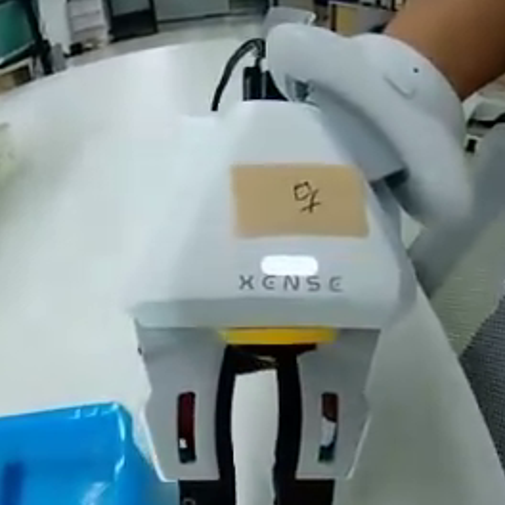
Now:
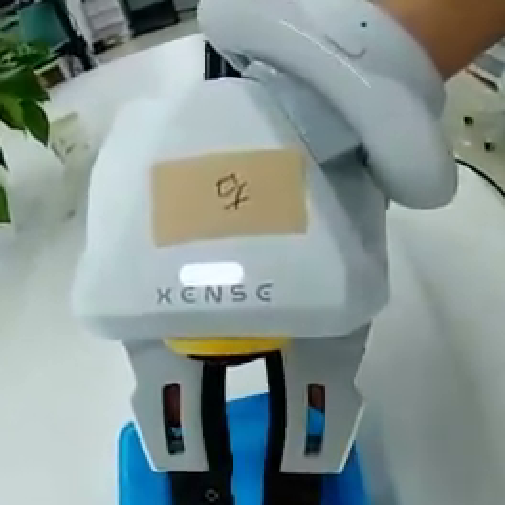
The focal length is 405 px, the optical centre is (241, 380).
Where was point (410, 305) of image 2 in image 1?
hidden
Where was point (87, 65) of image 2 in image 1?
[48, 70]
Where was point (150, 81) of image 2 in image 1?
[94, 93]
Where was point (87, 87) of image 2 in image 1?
[40, 93]
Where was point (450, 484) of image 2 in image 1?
out of view
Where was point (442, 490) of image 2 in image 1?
out of view
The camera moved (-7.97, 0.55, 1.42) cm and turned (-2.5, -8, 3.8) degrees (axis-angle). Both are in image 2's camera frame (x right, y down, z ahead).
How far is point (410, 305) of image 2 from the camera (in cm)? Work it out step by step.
In image 1: hidden, so can't triangulate
Depth by eye ≈ 28.0 cm
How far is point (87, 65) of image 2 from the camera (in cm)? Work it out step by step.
In image 1: (48, 70)
Lens distortion: too large to triangulate
Depth by eye ≈ 117.5 cm
